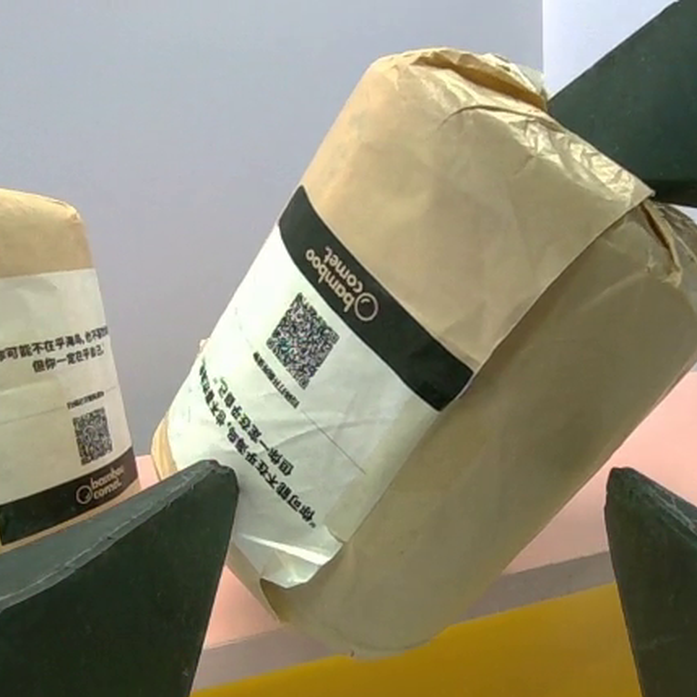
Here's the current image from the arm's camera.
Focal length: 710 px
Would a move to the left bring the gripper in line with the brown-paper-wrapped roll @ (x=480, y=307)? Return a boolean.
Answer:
false
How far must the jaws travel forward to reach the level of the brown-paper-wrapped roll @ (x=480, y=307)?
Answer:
Around 0.8cm forward.
